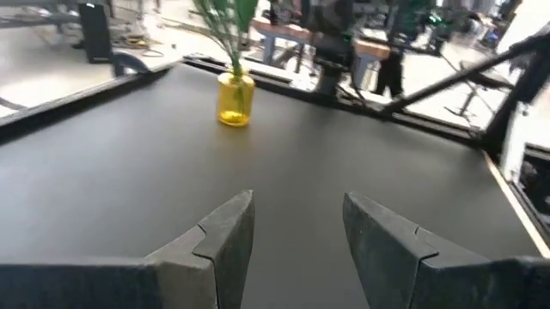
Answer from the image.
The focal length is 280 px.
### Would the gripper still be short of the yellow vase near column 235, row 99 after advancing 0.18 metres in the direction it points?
yes

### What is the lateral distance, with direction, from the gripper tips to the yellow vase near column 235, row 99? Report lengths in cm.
left 8.1

